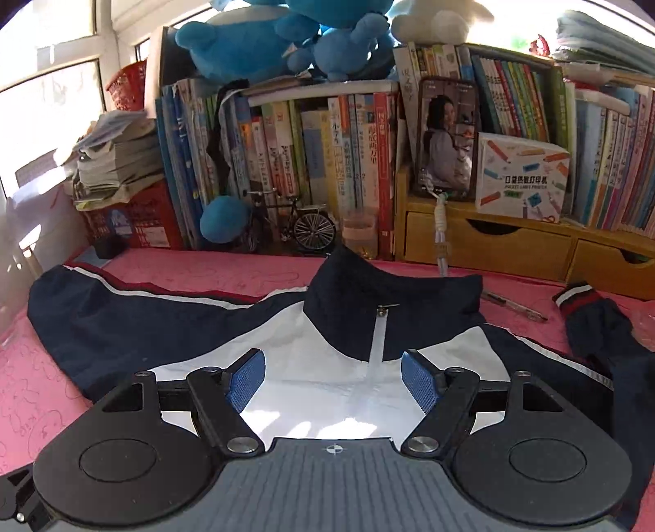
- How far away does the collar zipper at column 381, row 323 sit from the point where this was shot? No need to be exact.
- approximately 31 cm
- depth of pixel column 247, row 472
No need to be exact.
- approximately 5 cm
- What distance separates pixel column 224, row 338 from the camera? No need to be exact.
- approximately 30 cm
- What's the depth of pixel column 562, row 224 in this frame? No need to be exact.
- approximately 30 cm
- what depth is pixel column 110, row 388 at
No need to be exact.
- approximately 24 cm
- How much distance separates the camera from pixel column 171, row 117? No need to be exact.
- approximately 35 cm
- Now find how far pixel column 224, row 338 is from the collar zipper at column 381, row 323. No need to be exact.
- approximately 16 cm
